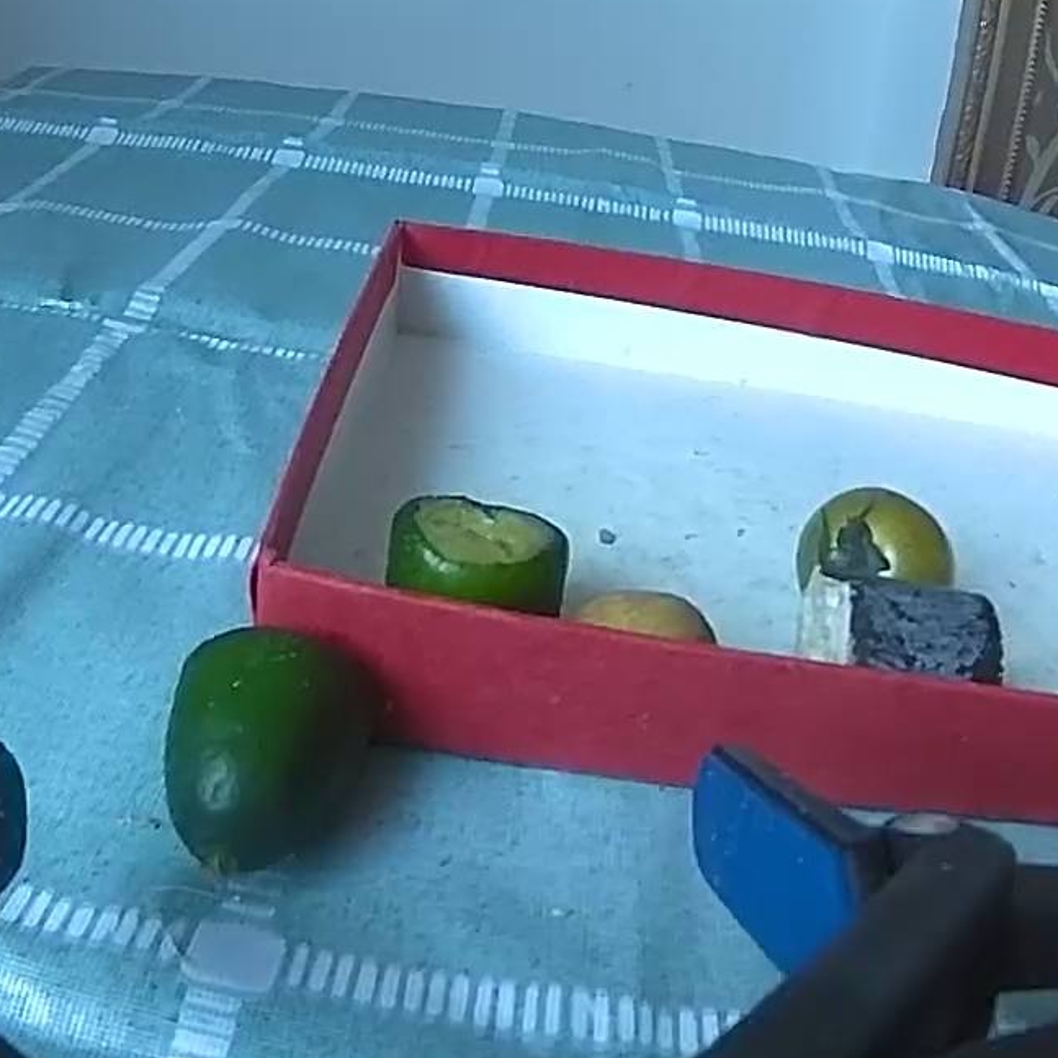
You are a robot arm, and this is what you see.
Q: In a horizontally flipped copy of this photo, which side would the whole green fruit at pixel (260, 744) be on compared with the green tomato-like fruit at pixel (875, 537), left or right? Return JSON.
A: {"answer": "right"}
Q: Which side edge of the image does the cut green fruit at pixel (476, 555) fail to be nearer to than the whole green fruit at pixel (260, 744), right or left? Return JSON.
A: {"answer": "left"}
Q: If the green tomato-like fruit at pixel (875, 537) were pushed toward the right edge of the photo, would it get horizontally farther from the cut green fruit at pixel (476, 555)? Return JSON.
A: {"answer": "yes"}
